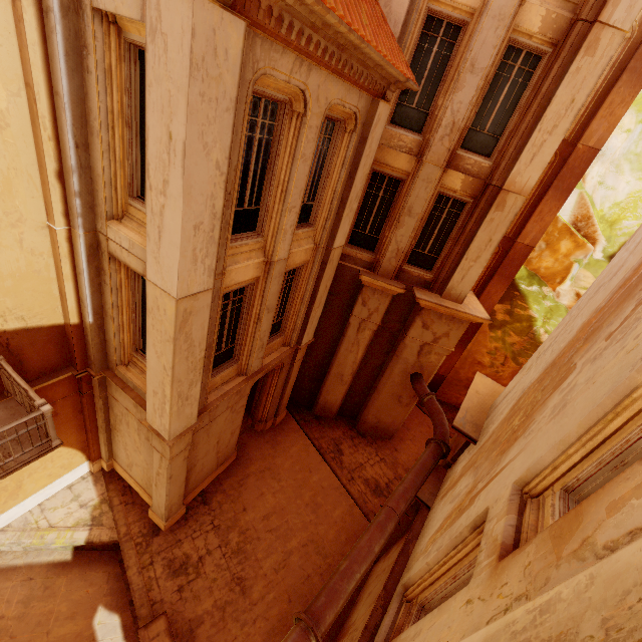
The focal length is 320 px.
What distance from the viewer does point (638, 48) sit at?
34.1ft

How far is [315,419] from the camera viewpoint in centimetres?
1511

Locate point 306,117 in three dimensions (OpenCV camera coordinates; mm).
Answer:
(-279, -3901, 6164)

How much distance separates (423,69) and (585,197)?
12.4 meters

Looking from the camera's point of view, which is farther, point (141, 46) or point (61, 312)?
point (61, 312)

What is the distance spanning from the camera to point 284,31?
4.68 metres

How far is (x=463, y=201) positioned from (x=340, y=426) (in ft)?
35.3

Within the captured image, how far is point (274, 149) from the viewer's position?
6.42m

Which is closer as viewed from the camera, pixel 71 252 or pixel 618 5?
pixel 71 252

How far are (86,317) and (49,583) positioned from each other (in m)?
7.62

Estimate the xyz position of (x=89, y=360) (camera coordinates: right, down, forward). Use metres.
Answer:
(-5.94, 1.02, 8.24)

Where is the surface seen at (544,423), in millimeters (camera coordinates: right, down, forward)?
(3373, 1554, 4852)

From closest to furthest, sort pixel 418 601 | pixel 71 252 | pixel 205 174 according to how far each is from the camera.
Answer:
pixel 205 174, pixel 418 601, pixel 71 252

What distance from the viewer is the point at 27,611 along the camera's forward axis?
27.2 ft

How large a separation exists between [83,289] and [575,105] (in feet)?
42.3

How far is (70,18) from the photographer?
188 inches

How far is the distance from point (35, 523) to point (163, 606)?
175 inches

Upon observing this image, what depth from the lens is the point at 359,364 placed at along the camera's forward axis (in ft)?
44.7

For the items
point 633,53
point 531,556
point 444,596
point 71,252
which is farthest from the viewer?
point 633,53

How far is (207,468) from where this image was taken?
10.7 m

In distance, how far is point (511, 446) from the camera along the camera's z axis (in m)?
5.60

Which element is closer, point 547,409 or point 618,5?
point 547,409

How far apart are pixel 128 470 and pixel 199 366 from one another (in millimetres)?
6289
